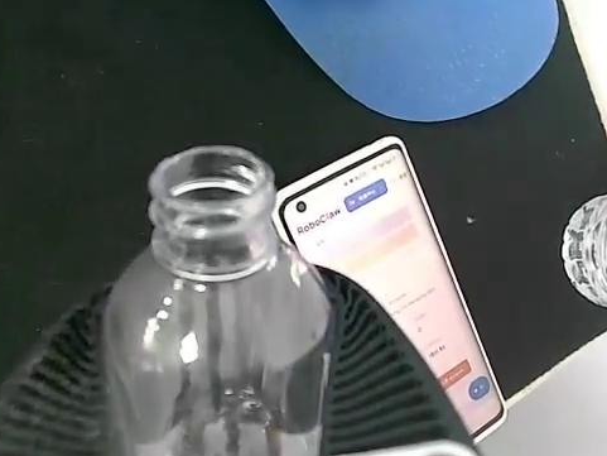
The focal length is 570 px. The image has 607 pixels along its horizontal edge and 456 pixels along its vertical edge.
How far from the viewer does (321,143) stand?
10.33 inches

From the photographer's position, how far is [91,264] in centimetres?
22.7

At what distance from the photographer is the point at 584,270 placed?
0.315m

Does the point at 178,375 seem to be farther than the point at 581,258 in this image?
No

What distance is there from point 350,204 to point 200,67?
0.091m

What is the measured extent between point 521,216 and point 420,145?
69mm

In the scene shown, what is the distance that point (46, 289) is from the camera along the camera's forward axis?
0.221 meters

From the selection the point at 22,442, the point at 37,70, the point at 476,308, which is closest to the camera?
the point at 22,442

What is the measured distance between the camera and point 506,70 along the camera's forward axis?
29.0 centimetres

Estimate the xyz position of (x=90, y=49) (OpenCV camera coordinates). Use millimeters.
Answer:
(-86, -72, 224)

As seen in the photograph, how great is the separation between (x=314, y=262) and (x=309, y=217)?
2.0cm

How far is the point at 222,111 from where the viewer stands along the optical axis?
245 mm

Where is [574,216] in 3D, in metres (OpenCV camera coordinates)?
(0.144, -0.006, 0.320)

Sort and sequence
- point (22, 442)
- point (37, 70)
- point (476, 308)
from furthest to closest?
point (476, 308)
point (37, 70)
point (22, 442)

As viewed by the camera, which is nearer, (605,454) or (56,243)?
(56,243)

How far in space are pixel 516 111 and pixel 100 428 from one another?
0.269 m

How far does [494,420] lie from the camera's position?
30.4cm

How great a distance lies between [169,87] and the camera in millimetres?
236

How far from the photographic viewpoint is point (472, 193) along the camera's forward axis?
11.52 inches

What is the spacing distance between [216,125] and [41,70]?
2.87 inches

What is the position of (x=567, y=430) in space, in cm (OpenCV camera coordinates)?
(15.0, 11.6, 34.5)

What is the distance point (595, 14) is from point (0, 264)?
1.044ft

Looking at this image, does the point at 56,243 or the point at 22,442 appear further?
the point at 56,243
